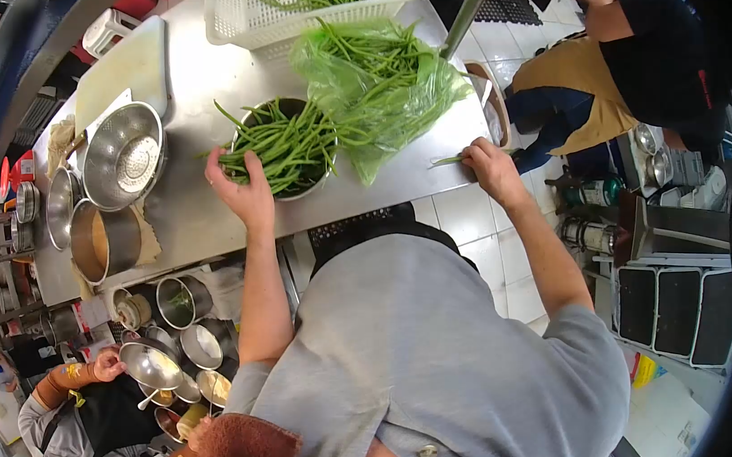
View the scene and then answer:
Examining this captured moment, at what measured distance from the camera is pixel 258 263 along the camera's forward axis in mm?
373

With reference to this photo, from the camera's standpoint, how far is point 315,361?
0.265 m

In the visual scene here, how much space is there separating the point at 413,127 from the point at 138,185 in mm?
557

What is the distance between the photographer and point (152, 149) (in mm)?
442

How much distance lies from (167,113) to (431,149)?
56.4 cm

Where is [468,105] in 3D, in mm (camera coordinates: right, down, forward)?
(204, -236, 470)

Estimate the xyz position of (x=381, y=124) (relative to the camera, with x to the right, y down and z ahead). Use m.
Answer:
(0.027, -0.159, 0.403)

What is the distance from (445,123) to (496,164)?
0.417ft

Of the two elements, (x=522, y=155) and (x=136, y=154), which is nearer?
(x=136, y=154)

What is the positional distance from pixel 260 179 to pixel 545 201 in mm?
1463

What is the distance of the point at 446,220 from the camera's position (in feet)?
4.398

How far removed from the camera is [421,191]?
0.492 meters

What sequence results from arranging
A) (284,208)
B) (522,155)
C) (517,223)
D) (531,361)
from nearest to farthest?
(531,361) < (517,223) < (284,208) < (522,155)

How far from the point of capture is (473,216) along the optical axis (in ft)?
4.400

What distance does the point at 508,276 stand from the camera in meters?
1.327

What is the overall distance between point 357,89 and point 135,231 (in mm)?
558

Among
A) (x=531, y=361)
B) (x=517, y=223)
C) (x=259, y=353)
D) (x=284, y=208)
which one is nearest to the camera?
(x=531, y=361)

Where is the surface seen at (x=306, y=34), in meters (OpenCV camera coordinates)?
(-0.090, -0.336, 0.381)

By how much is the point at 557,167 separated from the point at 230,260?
5.226 ft

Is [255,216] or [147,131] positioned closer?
[255,216]

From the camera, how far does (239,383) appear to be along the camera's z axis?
0.282m

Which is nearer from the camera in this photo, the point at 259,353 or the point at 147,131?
the point at 259,353

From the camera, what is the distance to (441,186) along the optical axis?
0.488 meters
